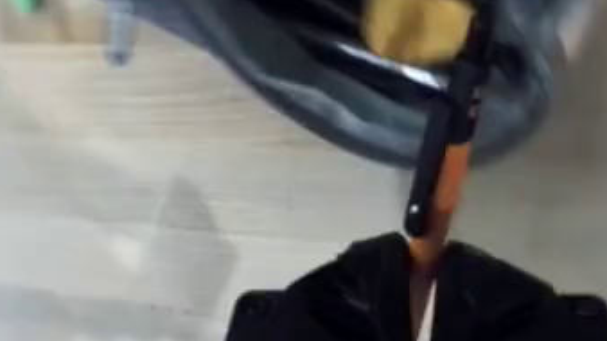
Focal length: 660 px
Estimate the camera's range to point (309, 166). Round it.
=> 12 in
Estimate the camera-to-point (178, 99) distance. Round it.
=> 13 in
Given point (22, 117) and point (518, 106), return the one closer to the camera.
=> Point (518, 106)
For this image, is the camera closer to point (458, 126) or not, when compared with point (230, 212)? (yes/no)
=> Yes
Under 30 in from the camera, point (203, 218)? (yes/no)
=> Yes
